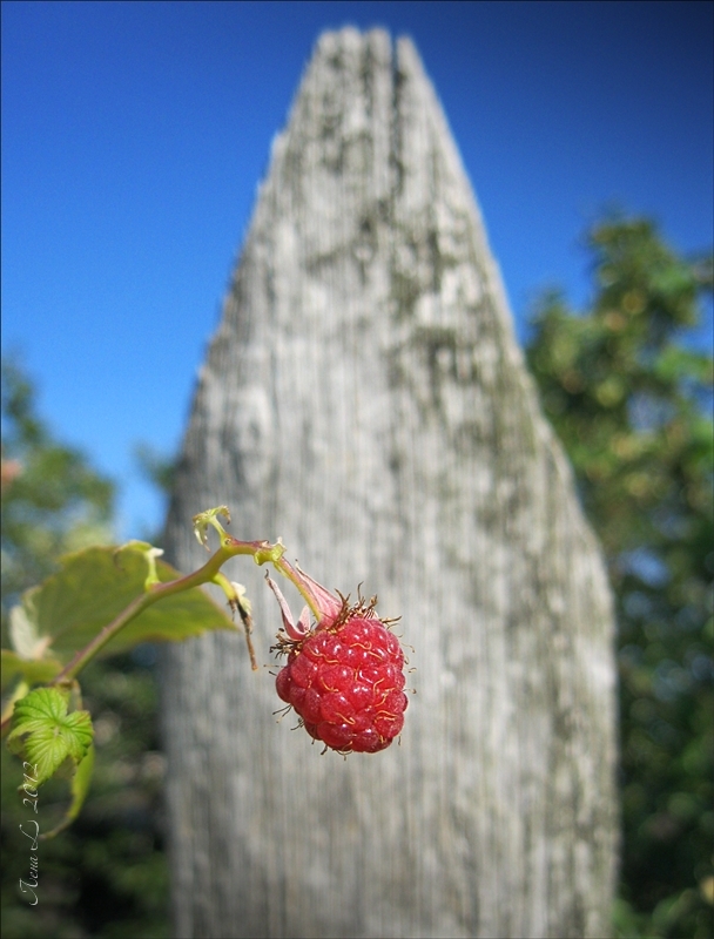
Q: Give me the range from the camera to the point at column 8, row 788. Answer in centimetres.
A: 16.1 cm
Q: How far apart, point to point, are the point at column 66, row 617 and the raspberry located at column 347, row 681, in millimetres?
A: 56 mm
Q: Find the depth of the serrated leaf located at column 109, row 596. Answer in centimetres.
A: 17.4 cm
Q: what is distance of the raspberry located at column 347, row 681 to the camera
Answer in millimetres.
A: 142 mm
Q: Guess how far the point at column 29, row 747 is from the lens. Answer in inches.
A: 5.3 in
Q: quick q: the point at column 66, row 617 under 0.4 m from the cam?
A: Yes
